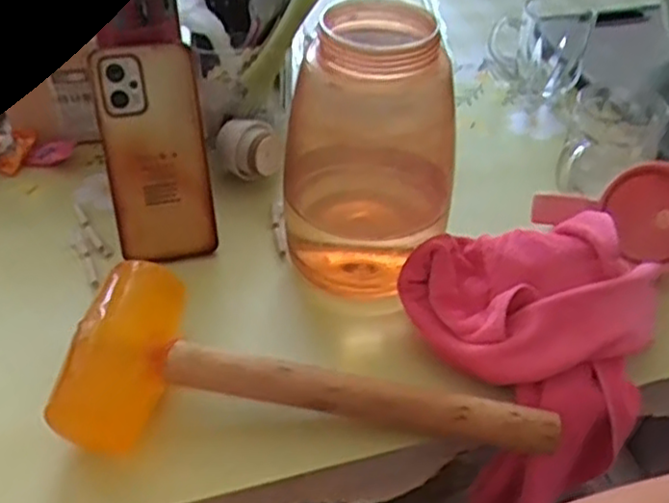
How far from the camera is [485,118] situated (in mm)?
772

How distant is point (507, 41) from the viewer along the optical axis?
0.816m

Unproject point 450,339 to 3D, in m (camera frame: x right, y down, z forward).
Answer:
(0.079, 0.060, 0.499)

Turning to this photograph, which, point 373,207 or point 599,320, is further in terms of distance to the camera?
point 373,207

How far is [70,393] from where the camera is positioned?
0.436 meters

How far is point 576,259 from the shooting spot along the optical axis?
1.623 feet

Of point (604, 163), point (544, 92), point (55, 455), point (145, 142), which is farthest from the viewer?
point (544, 92)

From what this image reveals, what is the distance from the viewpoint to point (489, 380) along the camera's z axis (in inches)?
19.33

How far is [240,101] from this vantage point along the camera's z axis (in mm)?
679

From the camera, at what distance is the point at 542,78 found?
80.3cm

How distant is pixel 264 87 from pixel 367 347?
0.918 feet

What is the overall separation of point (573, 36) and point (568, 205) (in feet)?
1.120

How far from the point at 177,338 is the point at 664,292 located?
1.204 ft

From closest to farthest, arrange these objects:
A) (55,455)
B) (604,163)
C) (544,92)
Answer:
1. (55,455)
2. (604,163)
3. (544,92)

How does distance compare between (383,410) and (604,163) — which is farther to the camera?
(604,163)

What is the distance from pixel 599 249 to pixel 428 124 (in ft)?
0.473

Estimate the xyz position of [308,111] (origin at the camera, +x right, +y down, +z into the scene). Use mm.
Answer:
(-18, -95, 497)

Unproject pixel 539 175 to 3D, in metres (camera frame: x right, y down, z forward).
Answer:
(0.210, -0.077, 0.747)

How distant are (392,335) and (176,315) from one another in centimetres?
15.2

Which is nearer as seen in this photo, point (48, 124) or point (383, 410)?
point (383, 410)

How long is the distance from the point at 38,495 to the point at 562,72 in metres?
0.658

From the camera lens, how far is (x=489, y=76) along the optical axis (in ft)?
2.728

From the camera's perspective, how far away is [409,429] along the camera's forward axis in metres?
0.456
